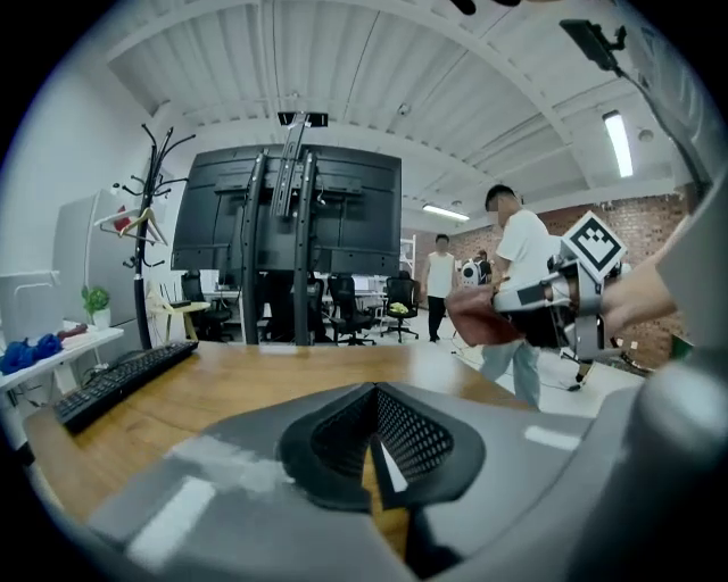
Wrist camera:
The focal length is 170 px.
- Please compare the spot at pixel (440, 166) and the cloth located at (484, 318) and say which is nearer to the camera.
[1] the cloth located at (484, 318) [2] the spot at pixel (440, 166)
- 1
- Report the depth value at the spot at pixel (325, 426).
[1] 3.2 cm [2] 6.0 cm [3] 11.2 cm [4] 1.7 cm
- 2
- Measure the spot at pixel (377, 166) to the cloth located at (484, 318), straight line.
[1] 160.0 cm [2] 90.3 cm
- 2
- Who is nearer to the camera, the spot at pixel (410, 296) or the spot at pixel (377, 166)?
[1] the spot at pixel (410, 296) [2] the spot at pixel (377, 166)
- 2
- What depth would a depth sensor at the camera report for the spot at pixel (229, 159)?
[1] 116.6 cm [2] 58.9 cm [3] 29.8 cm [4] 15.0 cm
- 2
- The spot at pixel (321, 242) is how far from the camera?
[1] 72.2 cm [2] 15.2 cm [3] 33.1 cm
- 1
